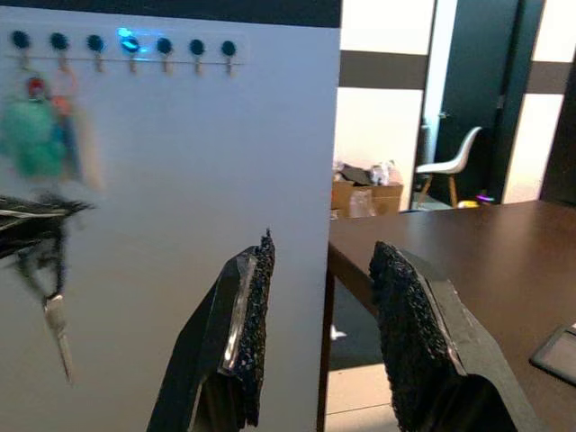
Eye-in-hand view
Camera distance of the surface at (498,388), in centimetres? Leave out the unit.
6.4
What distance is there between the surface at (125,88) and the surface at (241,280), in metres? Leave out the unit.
0.508
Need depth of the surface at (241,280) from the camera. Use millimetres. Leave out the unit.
88
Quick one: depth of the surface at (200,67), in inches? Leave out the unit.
20.7
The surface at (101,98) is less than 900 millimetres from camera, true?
Yes
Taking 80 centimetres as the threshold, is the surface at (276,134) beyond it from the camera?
No
